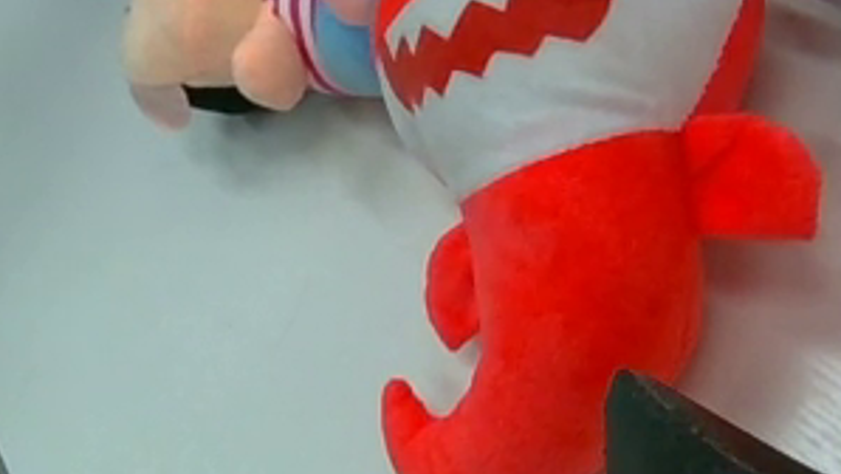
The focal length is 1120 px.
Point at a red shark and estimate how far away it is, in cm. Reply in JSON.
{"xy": [574, 4], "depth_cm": 29.0}
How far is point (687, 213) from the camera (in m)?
0.288
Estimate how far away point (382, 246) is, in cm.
42.3
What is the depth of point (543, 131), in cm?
28.8
